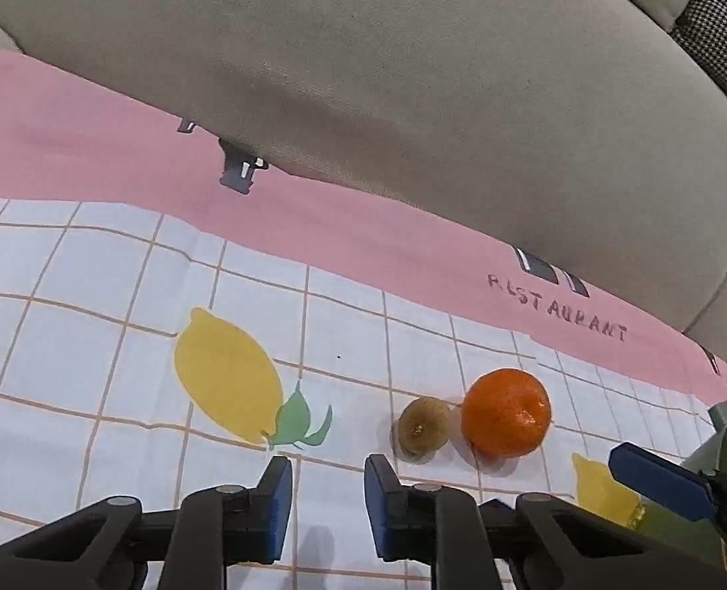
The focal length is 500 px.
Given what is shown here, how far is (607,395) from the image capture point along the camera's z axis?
13.68 inches

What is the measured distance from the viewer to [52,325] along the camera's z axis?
0.191 m

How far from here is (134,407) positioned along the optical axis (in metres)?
0.185

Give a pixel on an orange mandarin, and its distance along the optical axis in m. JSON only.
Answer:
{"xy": [509, 413], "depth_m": 0.232}

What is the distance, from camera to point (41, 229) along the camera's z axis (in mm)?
221

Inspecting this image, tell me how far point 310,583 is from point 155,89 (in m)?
0.349

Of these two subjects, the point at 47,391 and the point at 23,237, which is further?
the point at 23,237

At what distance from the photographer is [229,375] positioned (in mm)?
215

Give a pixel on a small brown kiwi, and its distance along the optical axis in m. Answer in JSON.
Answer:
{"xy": [424, 427], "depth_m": 0.222}

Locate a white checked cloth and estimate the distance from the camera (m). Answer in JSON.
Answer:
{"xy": [30, 371], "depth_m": 0.175}

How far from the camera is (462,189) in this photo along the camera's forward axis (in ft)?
1.344

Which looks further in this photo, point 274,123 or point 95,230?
point 274,123

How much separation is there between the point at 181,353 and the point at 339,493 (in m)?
0.093

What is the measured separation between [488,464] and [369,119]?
0.265m

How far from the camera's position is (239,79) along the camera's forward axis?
344 mm

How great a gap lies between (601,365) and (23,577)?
1.319 feet

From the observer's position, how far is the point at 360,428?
0.751ft

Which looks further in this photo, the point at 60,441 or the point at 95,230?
the point at 95,230

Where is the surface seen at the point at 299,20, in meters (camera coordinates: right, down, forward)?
(-0.044, -0.206, 0.329)

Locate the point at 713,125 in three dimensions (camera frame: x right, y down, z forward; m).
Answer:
(0.381, -0.195, 0.422)
